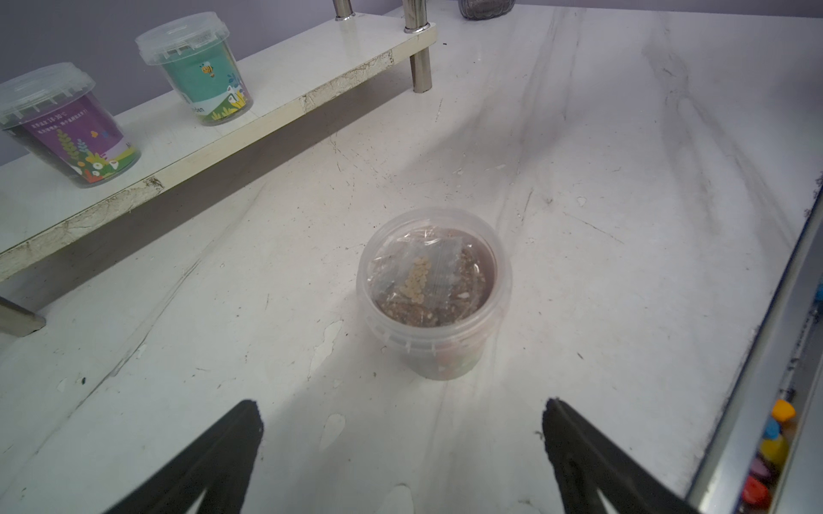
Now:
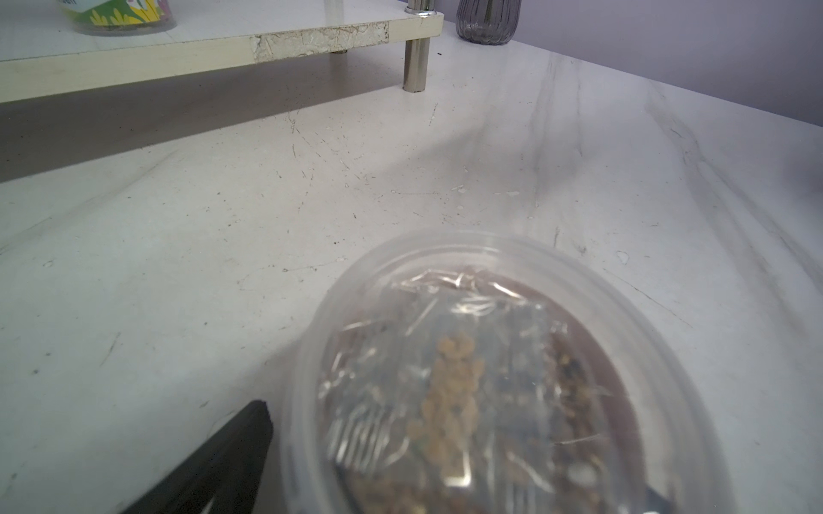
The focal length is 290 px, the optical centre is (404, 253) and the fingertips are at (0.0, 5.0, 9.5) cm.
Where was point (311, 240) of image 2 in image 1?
[359, 228]
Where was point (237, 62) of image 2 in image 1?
[294, 117]
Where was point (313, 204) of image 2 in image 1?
[357, 203]
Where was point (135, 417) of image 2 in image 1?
[288, 329]
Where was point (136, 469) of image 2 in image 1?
[296, 349]
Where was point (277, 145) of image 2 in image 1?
[327, 165]
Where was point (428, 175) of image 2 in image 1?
[435, 165]
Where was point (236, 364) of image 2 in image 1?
[330, 301]
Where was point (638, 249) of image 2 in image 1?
[596, 192]
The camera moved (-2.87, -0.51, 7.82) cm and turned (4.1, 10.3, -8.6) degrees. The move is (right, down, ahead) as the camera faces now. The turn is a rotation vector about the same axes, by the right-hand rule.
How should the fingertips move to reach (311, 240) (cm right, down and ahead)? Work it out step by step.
In image 1: (359, 228)
Lens distortion: small
With the camera's turn undone = (359, 228) rotated by (-4.1, -10.3, 8.6) degrees = (307, 237)
Parallax in x = 307 - 311 = -4 px, too small to triangulate
Estimated depth: about 15.9 cm
Right of the camera = (x - centre x) * depth / focal length = (311 - 404) * 15.9 / 290 = -5.1 cm
Down from the camera = (y - centre y) * depth / focal length = (240 - 253) * 15.9 / 290 = -0.7 cm
From the fingertips = (right, down, depth) - fingertips = (-5.1, -0.7, 15.9) - (0.0, 5.0, 9.5) = (-5.1, -5.7, 6.4) cm
Is that point where the fingertips would close? no
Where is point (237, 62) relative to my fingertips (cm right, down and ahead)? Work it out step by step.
In image 1: (294, 117)
Lens distortion: small
With the camera's turn undone = (294, 117) rotated by (-4.1, -10.3, 8.6) degrees = (257, 112)
Parallax in y = 112 - 62 = 50 px
Pixels from centre = 112 - 253 = -141 px
Depth = (focal length * move down - pixels from centre * move ahead) / parallax = (290 * (-0.51) - (-141) * 7.82) / 50 = (-147.9 - (-1102.62)) / 50 = 954.72 / 50 = 19.1 cm
Right of the camera: about -11.1 cm
Down from the camera: about -11.9 cm
From the fingertips = (right, down, depth) - fingertips = (-11.1, -11.9, 19.1) - (0.0, 5.0, 9.5) = (-11.1, -16.9, 9.6) cm
Is that point where the fingertips would close? no
